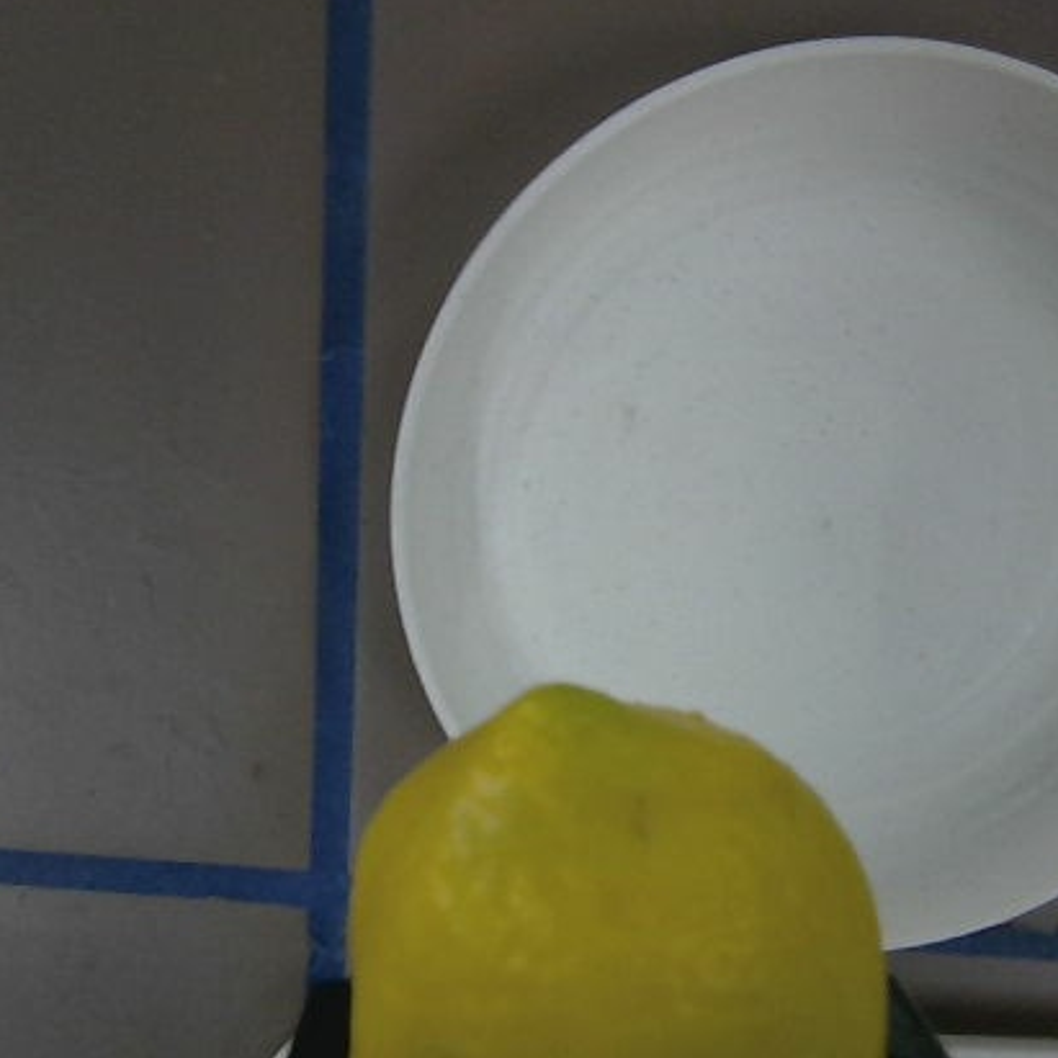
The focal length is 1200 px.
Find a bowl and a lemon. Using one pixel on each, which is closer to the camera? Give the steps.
Bowl: at (858, 415), depth: about 27.6 cm
Lemon: at (619, 966), depth: about 11.8 cm
Depths: 11.8 < 27.6
Closer to the camera: lemon
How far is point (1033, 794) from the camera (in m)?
0.288
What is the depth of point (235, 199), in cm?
27.1
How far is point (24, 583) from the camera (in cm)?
29.2
